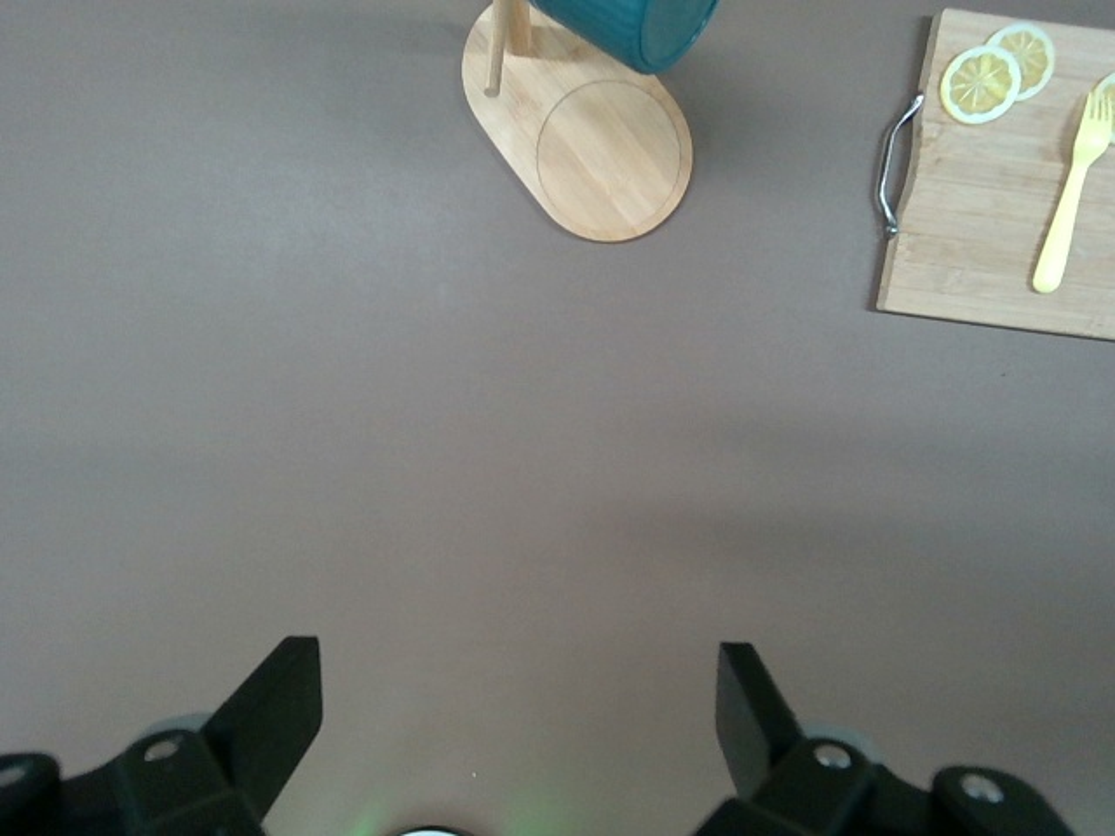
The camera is 59.3 centimeters above the tabletop.
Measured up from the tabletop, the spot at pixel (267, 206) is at 0.0 centimeters.
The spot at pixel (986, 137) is 1.8 centimeters above the tabletop.
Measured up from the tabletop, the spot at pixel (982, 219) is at 1.7 centimeters.
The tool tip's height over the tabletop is 44.2 centimeters.
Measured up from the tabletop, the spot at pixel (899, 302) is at 1.6 centimeters.
